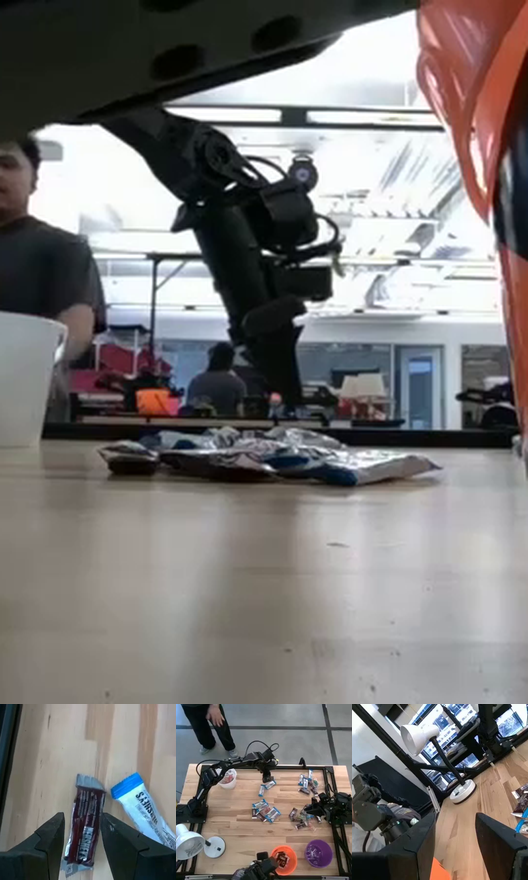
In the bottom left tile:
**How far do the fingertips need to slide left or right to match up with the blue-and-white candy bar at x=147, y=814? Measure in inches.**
2.2 inches to the right

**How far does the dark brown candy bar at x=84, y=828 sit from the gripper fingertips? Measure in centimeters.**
3.4 centimeters

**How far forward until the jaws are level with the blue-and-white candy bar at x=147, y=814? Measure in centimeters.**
2.3 centimeters

